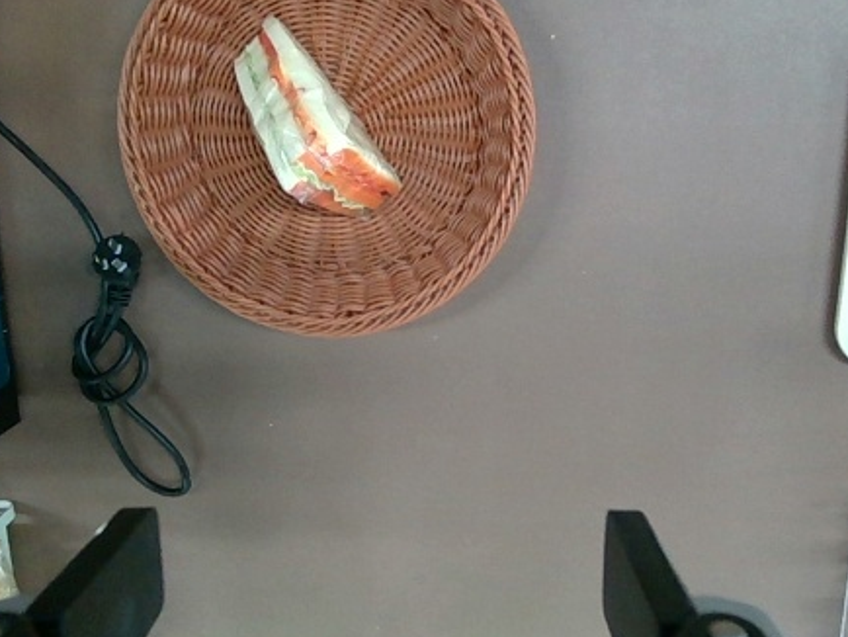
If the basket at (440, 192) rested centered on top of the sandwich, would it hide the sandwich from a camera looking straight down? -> yes
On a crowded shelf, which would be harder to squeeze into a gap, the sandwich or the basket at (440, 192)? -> the basket
